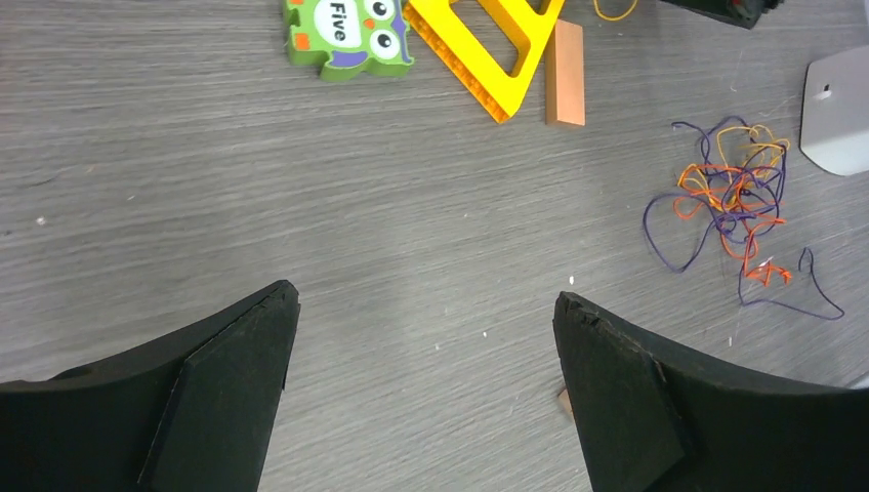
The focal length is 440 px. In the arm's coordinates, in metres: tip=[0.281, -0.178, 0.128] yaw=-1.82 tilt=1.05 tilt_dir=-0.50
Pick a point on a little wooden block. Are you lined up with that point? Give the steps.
Little wooden block: pixel (566, 71)
Where the gripper would land if lowered straight down: (347, 302)
Offset right in the picture ≈ 0.148 m
Offset up in the picture ≈ 0.165 m
Picture right, in the arm's axes = (cos(yaw), sin(yaw)) = (cos(-1.82), sin(-1.82)) = (-0.247, -0.969)
Picture up, in the arm's axes = (-sin(yaw), cos(yaw)) = (0.969, -0.247)
Move = offset right × picture right + offset up × picture up = 0.148 × (-0.247, -0.969) + 0.165 × (0.969, -0.247) = (0.123, -0.184) m
Goal = tip + move = (0.281, -0.178) + (0.123, -0.184) = (0.404, -0.362) m
Distance to move = √(0.123² + (-0.184)²) = 0.221 m
Lined up (within 0.02 m)? 0.221 ≥ 0.02, so no
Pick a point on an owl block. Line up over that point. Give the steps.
Owl block: pixel (345, 33)
Where the gripper would land if lowered straight down: (347, 302)
Offset right in the picture ≈ -0.011 m
Offset up in the picture ≈ 0.149 m
Picture right, in the arm's axes = (cos(yaw), sin(yaw)) = (cos(-1.82), sin(-1.82)) = (-0.247, -0.969)
Picture up, in the arm's axes = (-sin(yaw), cos(yaw)) = (0.969, -0.247)
Move = offset right × picture right + offset up × picture up = -0.011 × (-0.247, -0.969) + 0.149 × (0.969, -0.247) = (0.147, -0.026) m
Goal = tip + move = (0.281, -0.178) + (0.147, -0.026) = (0.428, -0.204) m
Distance to move = √(0.147² + (-0.026)²) = 0.149 m
Lined up already (within 0.02 m)? 0.149 ≥ 0.02, so no
